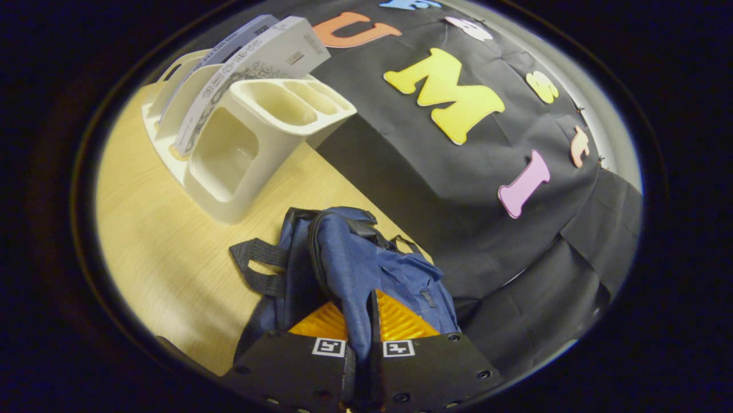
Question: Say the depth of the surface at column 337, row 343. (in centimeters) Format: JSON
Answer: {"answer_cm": 6}

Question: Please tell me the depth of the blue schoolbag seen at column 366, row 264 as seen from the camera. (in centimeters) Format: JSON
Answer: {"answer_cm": 23}

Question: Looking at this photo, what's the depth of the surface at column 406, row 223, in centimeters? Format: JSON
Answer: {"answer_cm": 65}

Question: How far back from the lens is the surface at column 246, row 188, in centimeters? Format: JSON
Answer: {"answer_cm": 13}

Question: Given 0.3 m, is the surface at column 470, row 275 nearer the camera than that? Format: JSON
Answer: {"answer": false}

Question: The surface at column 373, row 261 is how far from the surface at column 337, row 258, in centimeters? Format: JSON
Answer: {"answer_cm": 13}

